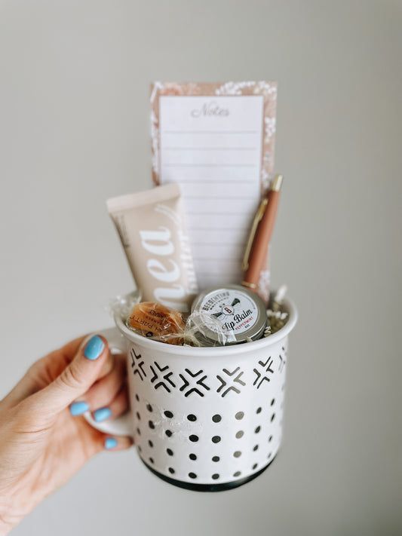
Query: Before I do anything, I need to know how wide the floral patterned card at pixel (216, 164) is. Give it in centimetres.
Result: 7.3cm
Query: Does the width of the round lip balm tin at pixel (231, 314) exceed 2.1cm? Answer yes or no.
Result: yes
Query: Can you estimate how wide the rose gold pen at pixel (261, 235) actually is? Give it in centimetres.
Result: 1.2cm
Query: Could you work out the distance between the plastic wrapper at pixel (173, 326) and the pen clip at pixel (253, 232)? Give it in centimetres.
Result: 8.2cm
Query: With the gripper opened to 15cm, will the white ceramic mug at pixel (204, 407) fit between the fingers? Answer yes or no.
Result: yes
Query: Estimate the pen clip at pixel (253, 232)'s real width, not how big it looks in the image. Give it in centimetres.
Result: 0.3cm
Query: how long the pen clip at pixel (253, 232) in real life
Give it in centimetres.
Result: 4.6cm
